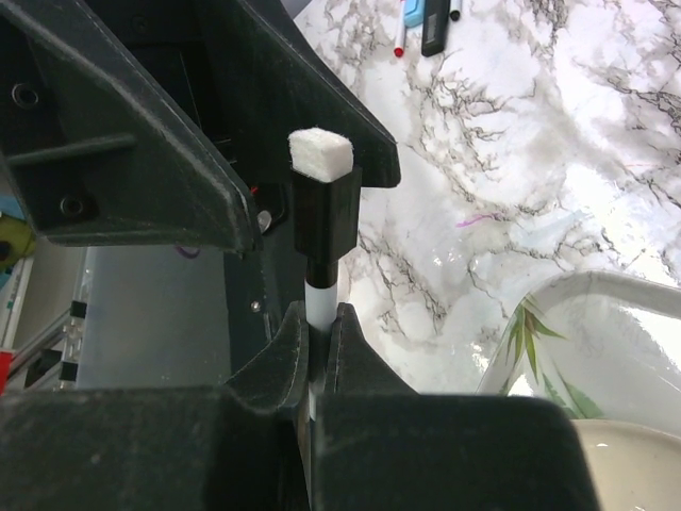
Input: Is the surface at 138,105 more remote from the camera than the surface at 546,265? Answer yes or no.
Output: no
Input: Between the surface at 549,360 and the surface at 527,45, which is at greater depth?
Output: surface at 527,45
Input: Which is the more distant of the surface at 650,129 and the surface at 414,60?
Output: surface at 414,60
